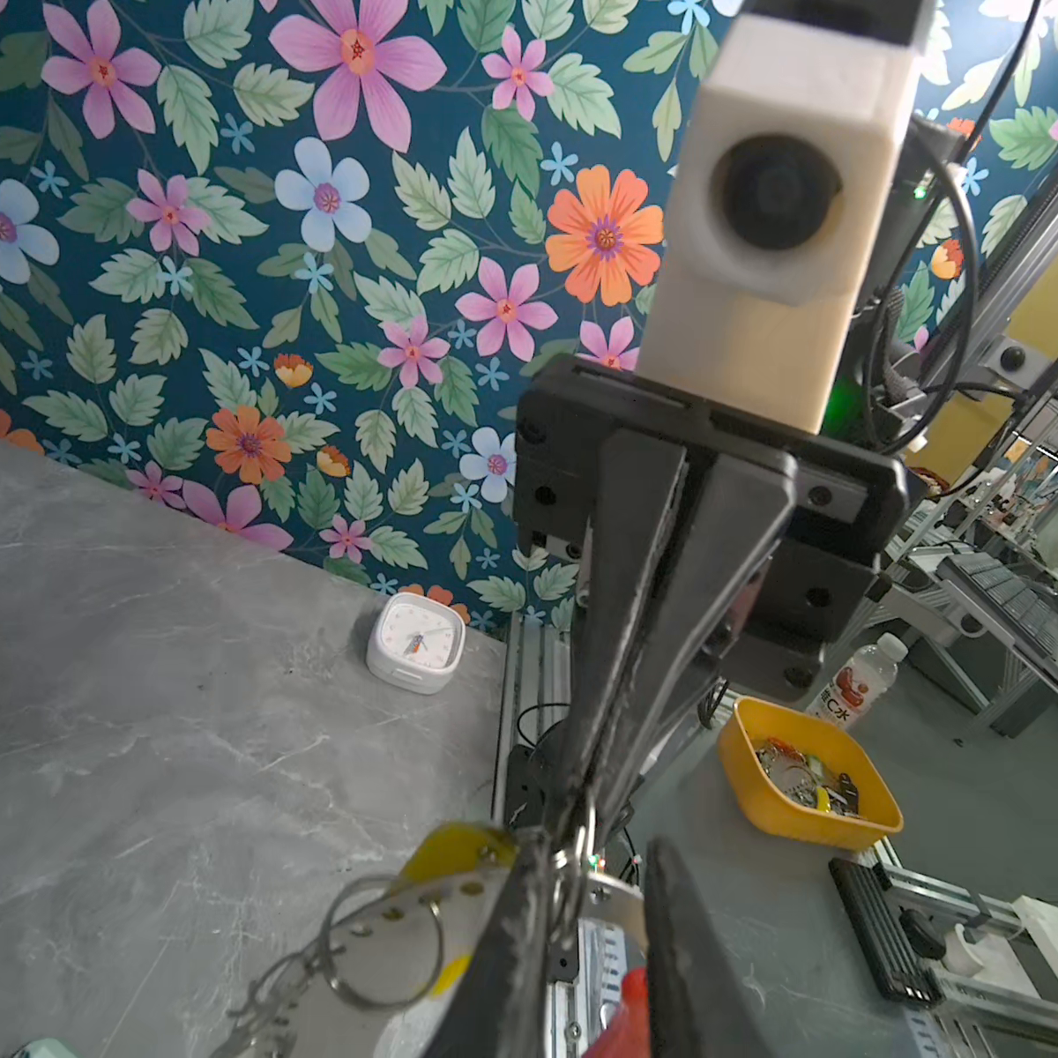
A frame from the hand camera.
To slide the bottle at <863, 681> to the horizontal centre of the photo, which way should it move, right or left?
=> Left
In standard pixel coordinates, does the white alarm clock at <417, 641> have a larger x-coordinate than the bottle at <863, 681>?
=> No
